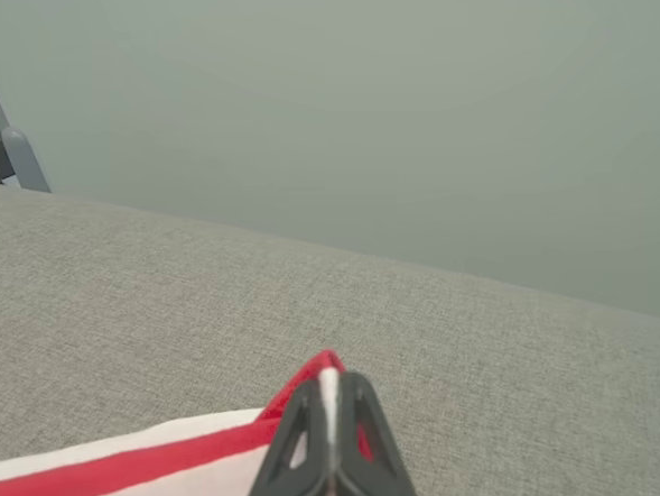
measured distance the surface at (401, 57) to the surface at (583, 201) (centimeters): 19.6
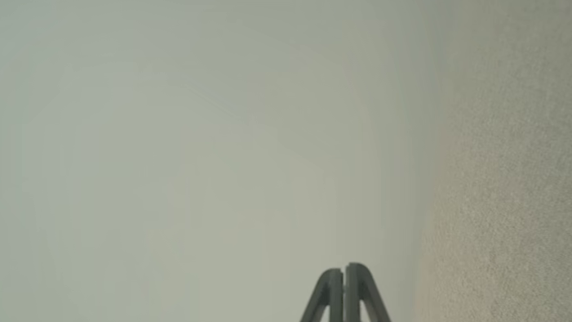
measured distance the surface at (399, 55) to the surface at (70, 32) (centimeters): 50.5
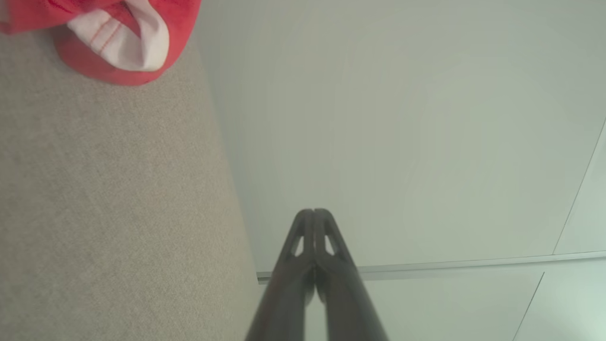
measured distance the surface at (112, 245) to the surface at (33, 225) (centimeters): 5.2
